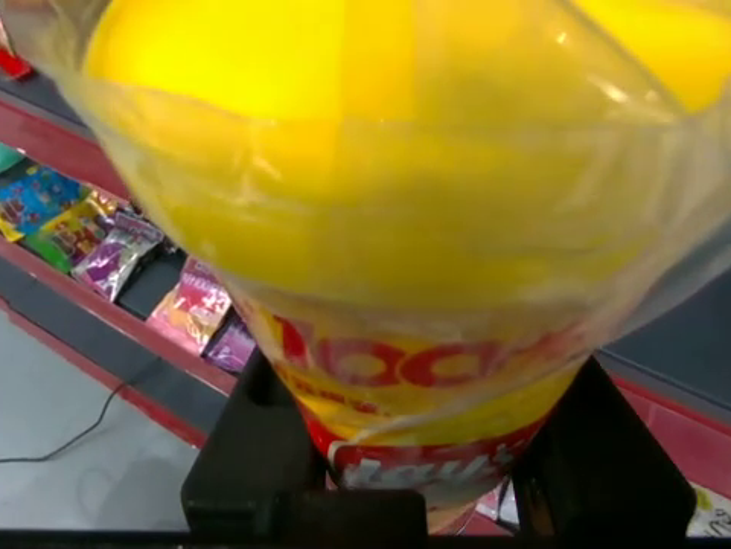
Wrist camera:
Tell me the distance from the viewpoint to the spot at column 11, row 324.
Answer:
Roughly 1.313 metres.
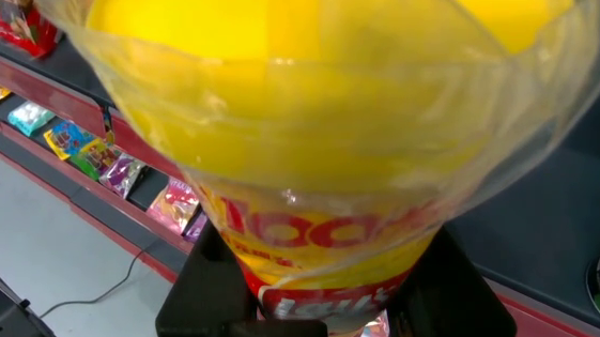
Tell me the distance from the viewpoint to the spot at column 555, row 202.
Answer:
Roughly 0.268 metres.
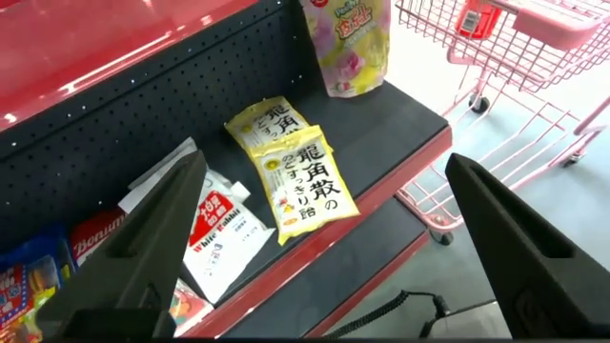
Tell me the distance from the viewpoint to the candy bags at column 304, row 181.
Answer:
Roughly 0.524 metres.
